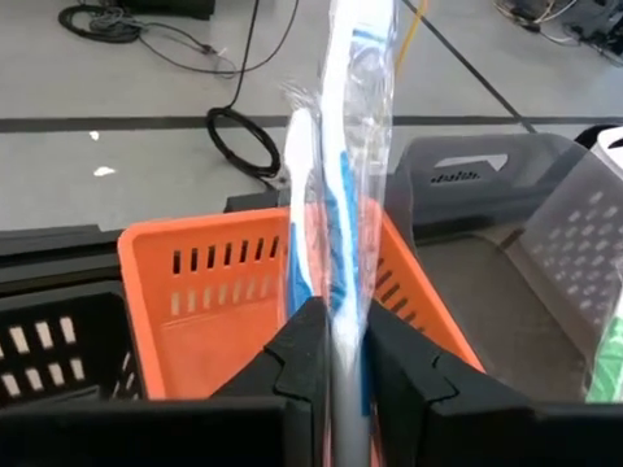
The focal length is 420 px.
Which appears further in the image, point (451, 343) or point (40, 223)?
point (40, 223)

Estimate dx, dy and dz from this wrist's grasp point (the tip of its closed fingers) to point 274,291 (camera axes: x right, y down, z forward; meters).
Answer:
(-0.025, 0.007, 0.091)

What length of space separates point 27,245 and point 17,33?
1.97 meters

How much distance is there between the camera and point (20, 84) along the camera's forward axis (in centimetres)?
144.7

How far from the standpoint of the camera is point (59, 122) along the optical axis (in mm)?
1396

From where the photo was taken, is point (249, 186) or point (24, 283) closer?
point (24, 283)

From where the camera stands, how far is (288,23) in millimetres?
2371

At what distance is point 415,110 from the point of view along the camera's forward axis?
85.72 inches

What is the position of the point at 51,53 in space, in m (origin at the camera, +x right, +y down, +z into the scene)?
(-1.017, -0.701, 1.603)

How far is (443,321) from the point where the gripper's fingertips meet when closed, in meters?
0.07

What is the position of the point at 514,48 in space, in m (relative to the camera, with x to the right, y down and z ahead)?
(1.523, -1.389, 3.193)

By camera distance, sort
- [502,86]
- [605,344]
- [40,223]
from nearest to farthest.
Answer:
[605,344]
[40,223]
[502,86]

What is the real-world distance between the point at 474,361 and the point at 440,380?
103 millimetres

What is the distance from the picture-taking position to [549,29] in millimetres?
3764

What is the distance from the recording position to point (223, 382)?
0.18 metres

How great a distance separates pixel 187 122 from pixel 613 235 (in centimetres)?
155.2

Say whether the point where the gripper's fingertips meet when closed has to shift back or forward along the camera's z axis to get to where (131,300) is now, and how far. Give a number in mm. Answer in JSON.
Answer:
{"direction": "forward", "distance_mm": 21}

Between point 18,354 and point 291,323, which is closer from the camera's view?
point 291,323

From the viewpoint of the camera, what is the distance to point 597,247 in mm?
247

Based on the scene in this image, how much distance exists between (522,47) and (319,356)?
3.87 metres

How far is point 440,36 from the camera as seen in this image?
2933 mm

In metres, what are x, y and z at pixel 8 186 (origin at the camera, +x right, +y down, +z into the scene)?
(-0.879, -0.137, 1.183)

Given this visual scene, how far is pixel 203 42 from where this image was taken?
198.1 cm

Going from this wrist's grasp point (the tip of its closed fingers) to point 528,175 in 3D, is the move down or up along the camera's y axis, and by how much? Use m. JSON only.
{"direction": "up", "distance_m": 0.055}

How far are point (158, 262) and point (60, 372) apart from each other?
5.2 centimetres

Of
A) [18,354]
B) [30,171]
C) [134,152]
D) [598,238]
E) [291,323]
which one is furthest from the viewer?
[134,152]
